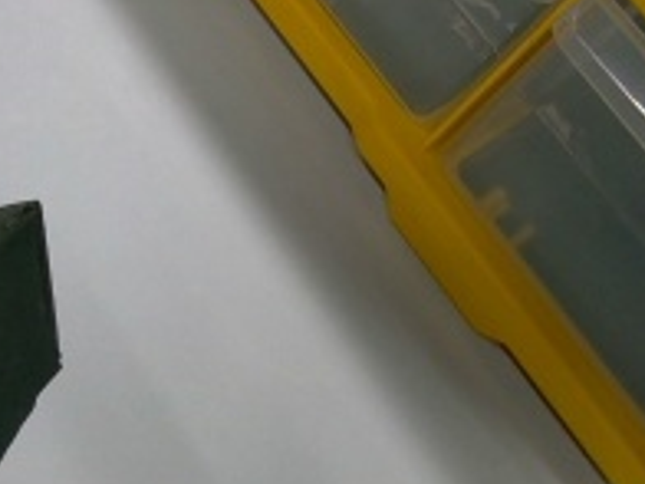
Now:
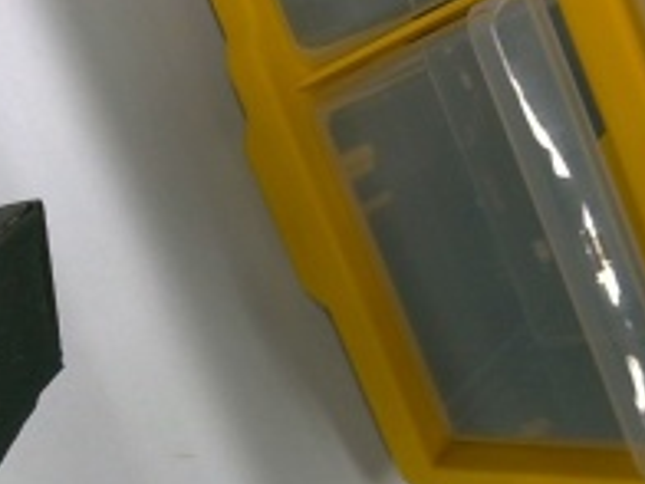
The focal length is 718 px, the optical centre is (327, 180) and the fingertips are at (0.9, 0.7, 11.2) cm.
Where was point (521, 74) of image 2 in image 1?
[616, 66]
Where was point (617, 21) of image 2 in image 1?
out of view
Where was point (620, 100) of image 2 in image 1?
out of view
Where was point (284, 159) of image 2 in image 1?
[428, 216]
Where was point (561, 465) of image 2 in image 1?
out of view
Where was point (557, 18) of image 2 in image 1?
[632, 10]
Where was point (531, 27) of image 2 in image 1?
[613, 26]
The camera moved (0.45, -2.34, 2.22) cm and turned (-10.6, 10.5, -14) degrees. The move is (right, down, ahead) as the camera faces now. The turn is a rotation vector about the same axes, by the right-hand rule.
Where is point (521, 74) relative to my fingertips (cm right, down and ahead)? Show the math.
Match in image 1: (616, 66)
Lens distortion: small
Corrected for the turn = (616, 66) rotated by (10.6, -10.5, 14) degrees = (515, -6)
Shift in y = -6 - 74 = -80 px
Pixels from centre = -6 - 180 = -186 px
Depth = (focal length * move down - pixels from centre * move ahead) / shift = (718 * (-2.34) - (-186) * 2.22) / (-80) = (-1680.12 - (-412.92)) / (-80) = -1267.2 / (-80) = 15.8 cm
Right of the camera = (x - centre x) * depth / focal length = (521 - 327) * 15.8 / 718 = 4.3 cm
Down from the camera = (y - centre y) * depth / focal length = (74 - 180) * 15.8 / 718 = -2.3 cm
Offset = (right, down, depth) - fingertips = (4.3, -2.3, 15.8) - (0.9, 0.7, 11.2) = (3.4, -3.0, 4.6) cm
Between the fingers? no
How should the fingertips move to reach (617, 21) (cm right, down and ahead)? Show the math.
Match in image 1: out of view, so can't triangulate
Estimated depth ≈ 14.6 cm
Right of the camera = (x - centre x) * depth / focal length = (617 - 327) * 14.6 / 718 = 5.9 cm
Down from the camera = (y - centre y) * depth / focal length = (21 - 180) * 14.6 / 718 = -3.2 cm
Offset = (right, down, depth) - fingertips = (5.9, -3.2, 14.6) - (0.9, 0.7, 11.2) = (5.0, -3.9, 3.4) cm
Between the fingers? no
